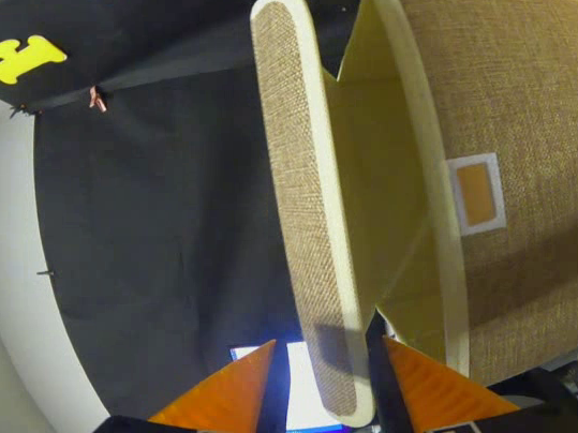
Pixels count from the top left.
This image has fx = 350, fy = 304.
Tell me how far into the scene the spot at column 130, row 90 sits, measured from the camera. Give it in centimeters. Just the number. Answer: 119.4
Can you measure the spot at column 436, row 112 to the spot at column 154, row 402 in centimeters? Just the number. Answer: 147.1
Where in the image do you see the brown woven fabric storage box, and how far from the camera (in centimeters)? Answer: column 534, row 194, 14.2 centimetres
